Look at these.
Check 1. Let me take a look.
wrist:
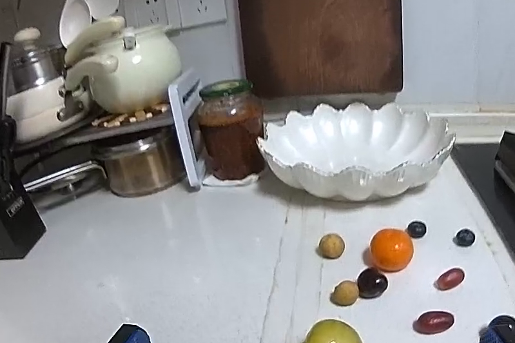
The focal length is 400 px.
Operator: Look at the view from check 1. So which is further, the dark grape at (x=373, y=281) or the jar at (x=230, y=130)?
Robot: The jar, I'd say.
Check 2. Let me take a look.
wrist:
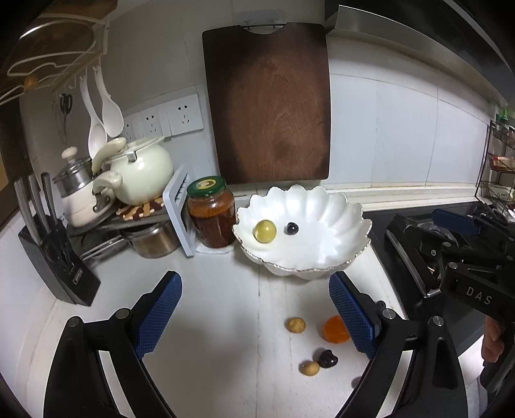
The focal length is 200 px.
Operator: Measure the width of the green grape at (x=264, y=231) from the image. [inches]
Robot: About 2.0 inches across.
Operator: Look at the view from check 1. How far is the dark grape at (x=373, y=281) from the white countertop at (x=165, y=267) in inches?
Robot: They're about 9.5 inches apart.
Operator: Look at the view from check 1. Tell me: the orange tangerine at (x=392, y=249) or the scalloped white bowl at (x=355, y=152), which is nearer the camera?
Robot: The orange tangerine is nearer the lens.
